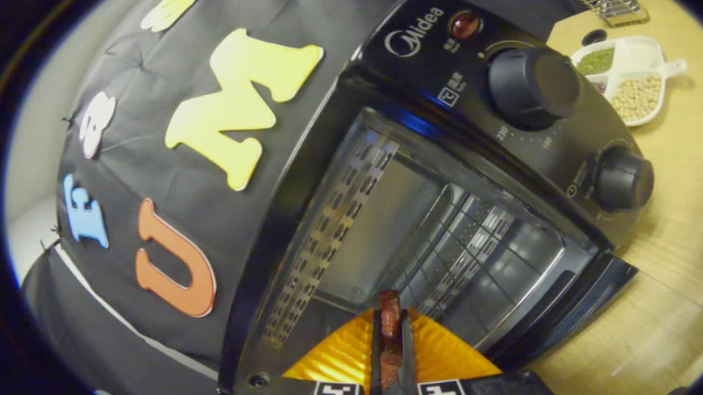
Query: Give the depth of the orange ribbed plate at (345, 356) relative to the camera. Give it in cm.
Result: 8.8
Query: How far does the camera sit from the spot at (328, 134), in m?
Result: 0.090
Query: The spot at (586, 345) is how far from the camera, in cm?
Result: 8.3
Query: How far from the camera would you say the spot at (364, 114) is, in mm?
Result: 90
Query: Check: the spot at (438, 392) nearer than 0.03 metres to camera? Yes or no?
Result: No
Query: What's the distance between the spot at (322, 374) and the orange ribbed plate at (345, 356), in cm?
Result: 1.6
